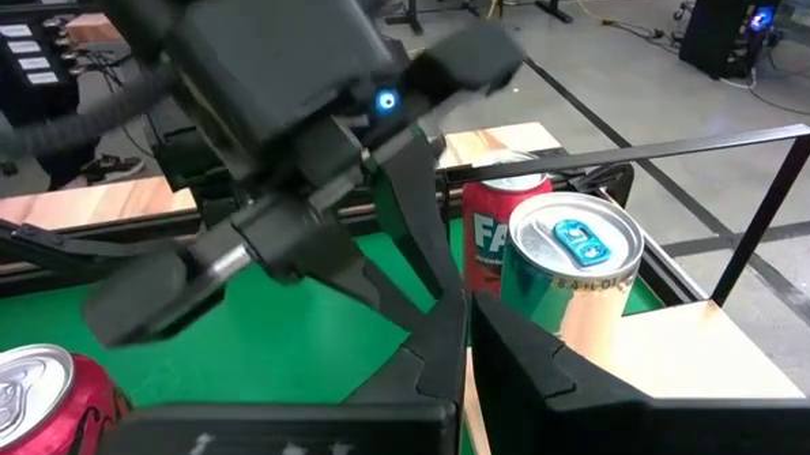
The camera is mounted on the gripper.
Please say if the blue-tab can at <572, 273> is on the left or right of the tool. right
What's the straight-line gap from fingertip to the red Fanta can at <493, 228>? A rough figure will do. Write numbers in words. twenty-one centimetres
